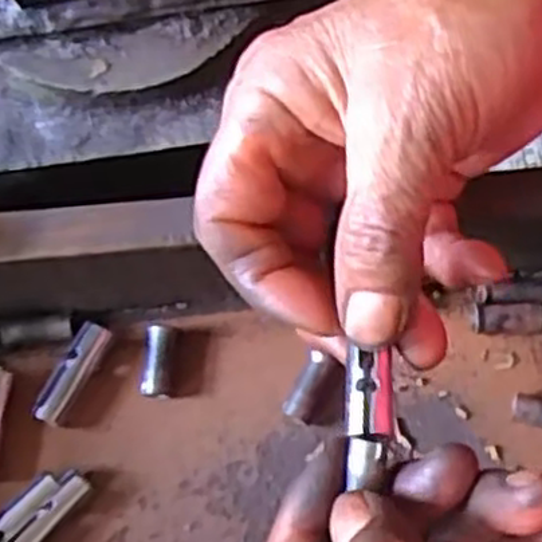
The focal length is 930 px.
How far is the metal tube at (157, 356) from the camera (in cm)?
32.1
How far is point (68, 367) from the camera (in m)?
0.32
